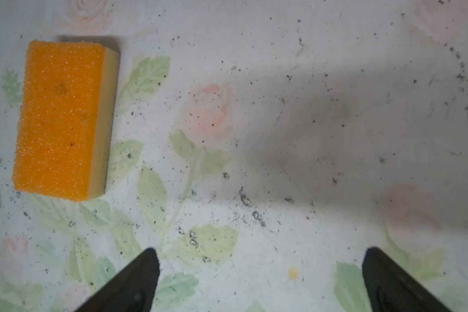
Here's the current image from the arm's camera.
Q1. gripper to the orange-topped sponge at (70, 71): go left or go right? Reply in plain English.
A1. The orange-topped sponge? left.

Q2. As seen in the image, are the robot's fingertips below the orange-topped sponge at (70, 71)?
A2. Yes.

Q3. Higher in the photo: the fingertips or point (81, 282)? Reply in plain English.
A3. In the photo, the fingertips appear higher than point (81, 282).

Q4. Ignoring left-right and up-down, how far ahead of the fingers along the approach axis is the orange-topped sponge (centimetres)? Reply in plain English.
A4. I'd say 11.5cm.

